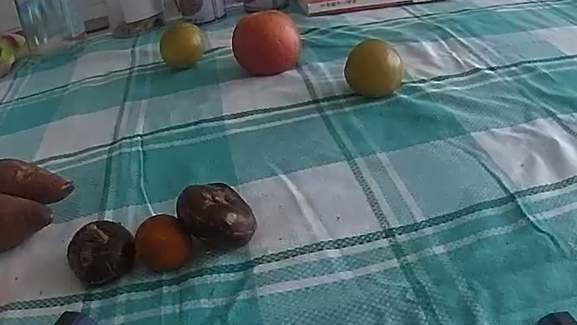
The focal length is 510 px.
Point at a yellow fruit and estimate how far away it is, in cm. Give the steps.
Location: (376, 70)
Opposite edges: (345, 68), (403, 68)
Span in pixels = 403 - 345 = 58 px
Physical span ≈ 4.8 cm
Distance from the camera = focal length × physical span / span in pixels = 510 × 4.8 / 58 = 42.2 cm
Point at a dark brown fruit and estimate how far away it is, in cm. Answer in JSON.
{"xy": [102, 251], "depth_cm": 26.3}
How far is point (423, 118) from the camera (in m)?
0.39
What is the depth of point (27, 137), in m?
0.44
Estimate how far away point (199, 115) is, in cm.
42.3
